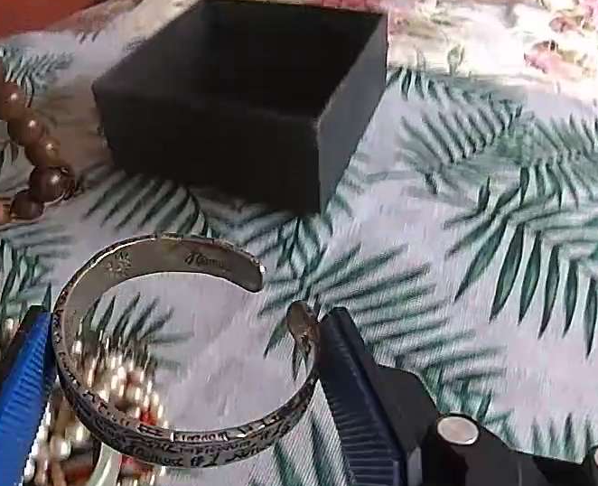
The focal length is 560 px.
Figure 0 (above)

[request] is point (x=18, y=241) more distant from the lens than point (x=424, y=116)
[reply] No
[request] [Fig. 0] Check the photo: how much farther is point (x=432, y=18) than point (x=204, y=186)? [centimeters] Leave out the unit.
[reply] 81.0
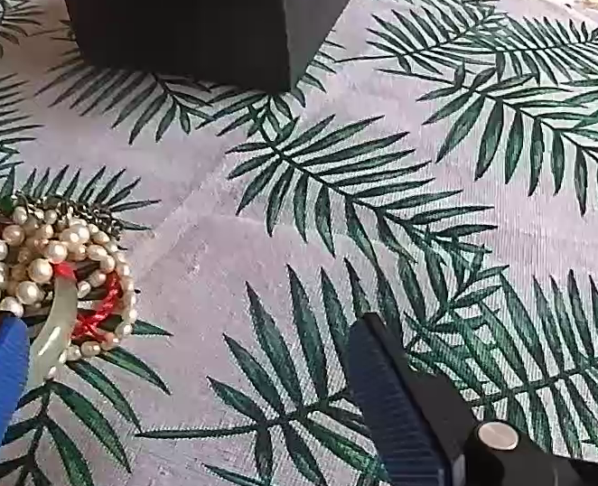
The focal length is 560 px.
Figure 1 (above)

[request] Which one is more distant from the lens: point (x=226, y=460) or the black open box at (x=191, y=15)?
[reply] black open box at (x=191, y=15)
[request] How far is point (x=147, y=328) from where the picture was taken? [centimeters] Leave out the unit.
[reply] 17.4
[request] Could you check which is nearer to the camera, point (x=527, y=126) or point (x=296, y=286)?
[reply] point (x=296, y=286)
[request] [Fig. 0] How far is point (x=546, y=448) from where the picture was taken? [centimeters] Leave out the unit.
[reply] 18.5
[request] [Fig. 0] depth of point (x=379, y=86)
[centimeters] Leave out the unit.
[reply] 32.2
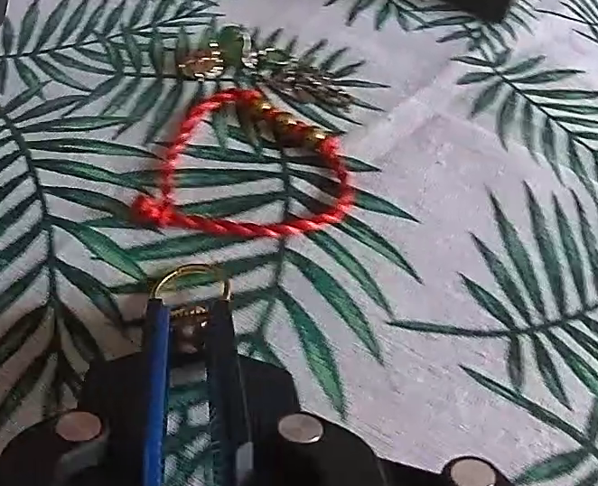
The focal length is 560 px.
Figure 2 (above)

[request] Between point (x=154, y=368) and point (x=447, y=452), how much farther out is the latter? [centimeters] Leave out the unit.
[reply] 2.6
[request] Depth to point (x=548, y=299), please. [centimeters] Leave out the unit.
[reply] 15.2
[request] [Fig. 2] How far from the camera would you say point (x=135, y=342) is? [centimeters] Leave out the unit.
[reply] 13.0
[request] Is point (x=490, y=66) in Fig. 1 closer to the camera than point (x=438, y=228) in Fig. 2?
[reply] No
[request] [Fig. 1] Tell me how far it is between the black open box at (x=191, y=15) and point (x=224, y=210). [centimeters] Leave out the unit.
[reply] 10.0
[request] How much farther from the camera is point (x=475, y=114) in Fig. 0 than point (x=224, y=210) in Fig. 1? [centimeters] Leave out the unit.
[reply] 12.2
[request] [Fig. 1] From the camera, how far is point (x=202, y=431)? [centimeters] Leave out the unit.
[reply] 15.1
